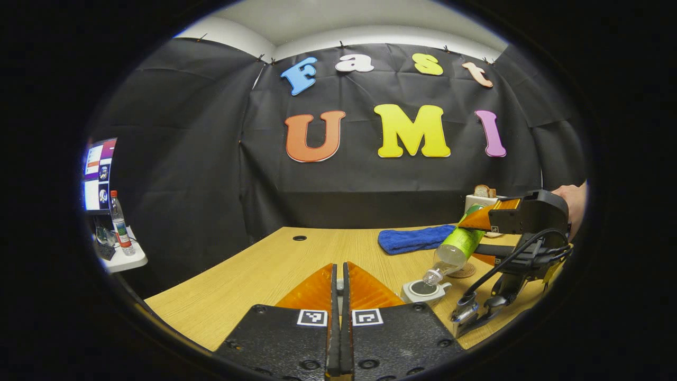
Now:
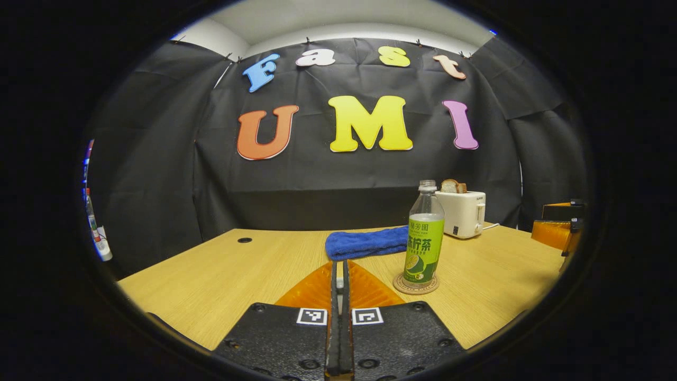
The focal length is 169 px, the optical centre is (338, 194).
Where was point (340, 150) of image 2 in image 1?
[387, 155]
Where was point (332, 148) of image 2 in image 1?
[380, 153]
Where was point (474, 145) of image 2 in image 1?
[502, 152]
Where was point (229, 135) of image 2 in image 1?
[276, 137]
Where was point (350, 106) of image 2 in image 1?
[394, 114]
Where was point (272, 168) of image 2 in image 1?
[323, 170]
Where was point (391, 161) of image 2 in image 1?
[432, 167]
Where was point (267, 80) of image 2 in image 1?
[308, 84]
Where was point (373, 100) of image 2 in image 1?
[414, 109]
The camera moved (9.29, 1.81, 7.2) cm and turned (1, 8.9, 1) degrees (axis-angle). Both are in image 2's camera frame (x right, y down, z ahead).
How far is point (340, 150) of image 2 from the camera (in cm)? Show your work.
In image 1: (387, 155)
Lens distortion: too large to triangulate
Estimated depth: about 63.8 cm
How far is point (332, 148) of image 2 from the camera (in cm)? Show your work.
In image 1: (380, 153)
Lens distortion: too large to triangulate
Estimated depth: about 64.1 cm
